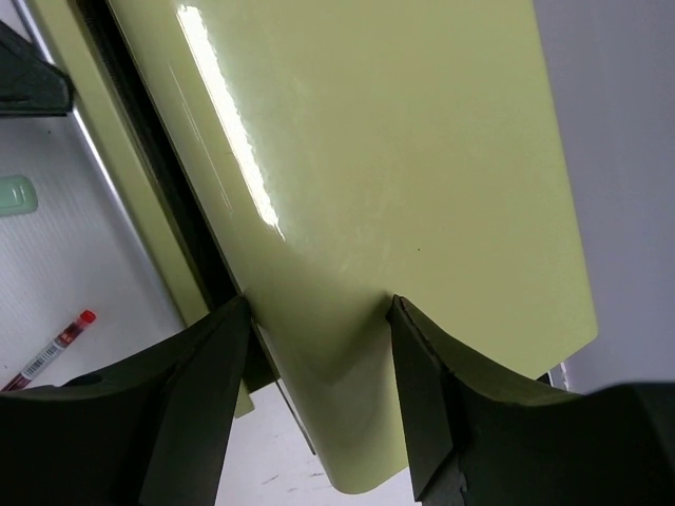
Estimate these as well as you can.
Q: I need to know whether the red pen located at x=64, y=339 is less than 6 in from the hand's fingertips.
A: nope
